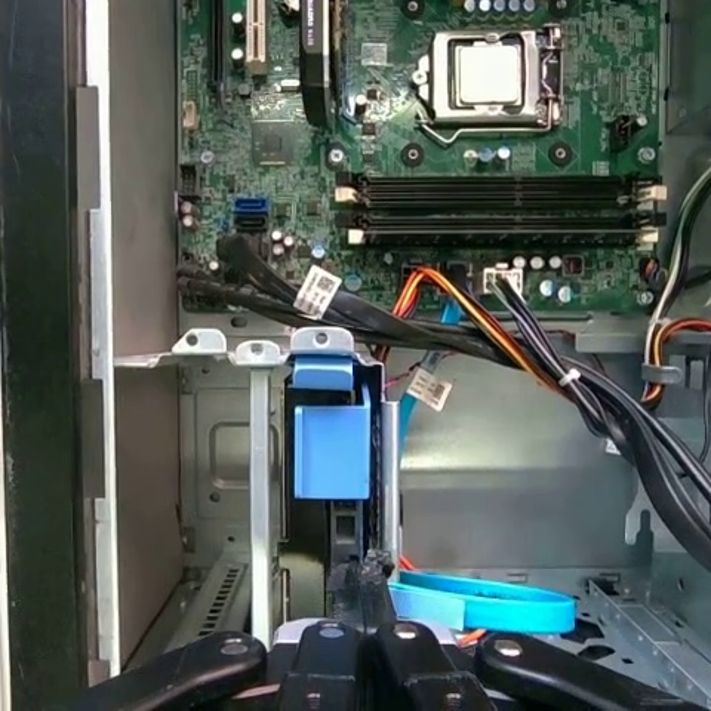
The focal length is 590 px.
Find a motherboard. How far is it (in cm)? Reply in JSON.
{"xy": [473, 139], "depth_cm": 29.7}
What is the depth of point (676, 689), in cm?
22.7
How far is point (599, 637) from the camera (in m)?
0.269
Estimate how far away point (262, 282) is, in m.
0.247
